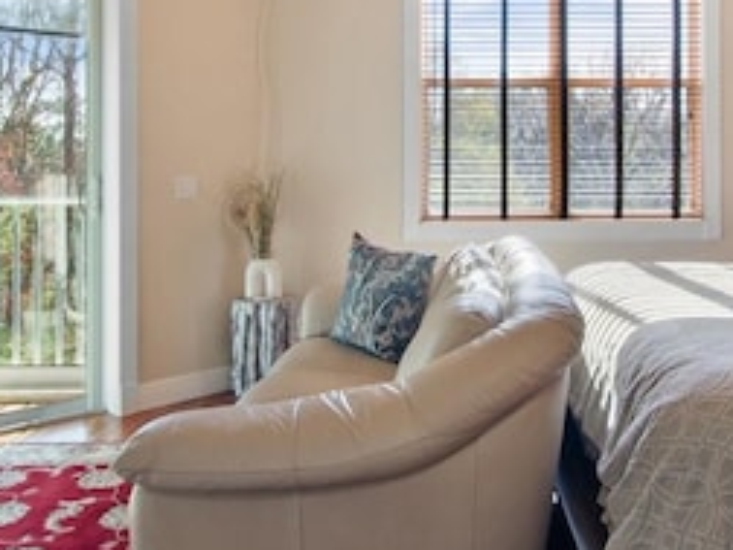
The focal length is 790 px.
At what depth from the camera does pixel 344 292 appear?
319cm

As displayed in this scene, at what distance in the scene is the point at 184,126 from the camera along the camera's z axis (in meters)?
4.05

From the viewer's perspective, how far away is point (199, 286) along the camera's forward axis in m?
4.21

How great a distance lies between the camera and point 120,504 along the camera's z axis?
3008 mm

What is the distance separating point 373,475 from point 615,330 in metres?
0.91

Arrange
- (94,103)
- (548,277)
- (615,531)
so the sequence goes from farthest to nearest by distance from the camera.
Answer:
(94,103) > (548,277) > (615,531)

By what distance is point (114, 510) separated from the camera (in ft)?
9.73

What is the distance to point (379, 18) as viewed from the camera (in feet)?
13.6

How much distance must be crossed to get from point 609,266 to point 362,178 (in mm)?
1614

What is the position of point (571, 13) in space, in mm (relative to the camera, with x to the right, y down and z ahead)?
(1144, -1460, 4108)

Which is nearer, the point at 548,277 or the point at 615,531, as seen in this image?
the point at 615,531

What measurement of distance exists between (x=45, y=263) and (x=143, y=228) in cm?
47

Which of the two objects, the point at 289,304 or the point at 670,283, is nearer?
the point at 670,283

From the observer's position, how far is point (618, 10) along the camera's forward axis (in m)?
4.09

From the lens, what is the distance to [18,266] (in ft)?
12.7

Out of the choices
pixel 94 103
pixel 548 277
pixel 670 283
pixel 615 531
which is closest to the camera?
pixel 615 531

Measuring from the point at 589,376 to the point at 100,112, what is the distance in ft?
9.11

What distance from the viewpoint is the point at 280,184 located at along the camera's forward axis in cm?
431

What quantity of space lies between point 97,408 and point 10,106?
1.50m

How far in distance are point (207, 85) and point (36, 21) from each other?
0.83 m

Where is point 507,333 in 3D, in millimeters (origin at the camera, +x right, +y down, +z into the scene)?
(311, 116, 1701)

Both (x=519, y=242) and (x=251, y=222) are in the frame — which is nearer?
(x=519, y=242)

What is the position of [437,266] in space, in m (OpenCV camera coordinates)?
(0.29, -0.05, 3.05)
